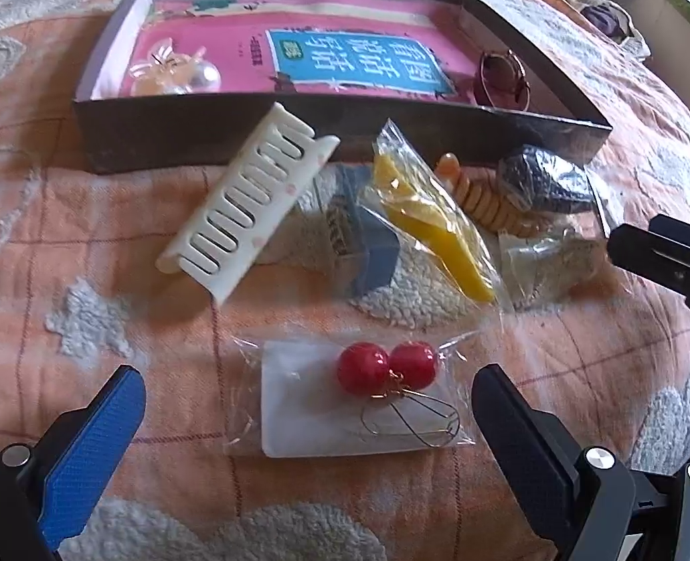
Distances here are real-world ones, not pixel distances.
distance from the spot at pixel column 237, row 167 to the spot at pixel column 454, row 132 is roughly 112 millimetres
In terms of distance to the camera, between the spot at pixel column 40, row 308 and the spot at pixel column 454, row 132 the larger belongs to the spot at pixel column 454, row 132.
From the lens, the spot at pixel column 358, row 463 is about 129 millimetres away.
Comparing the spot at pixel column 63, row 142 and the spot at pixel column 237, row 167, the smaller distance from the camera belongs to the spot at pixel column 237, row 167.
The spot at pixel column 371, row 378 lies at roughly 125 millimetres from the camera.
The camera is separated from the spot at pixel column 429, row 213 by 139 millimetres.
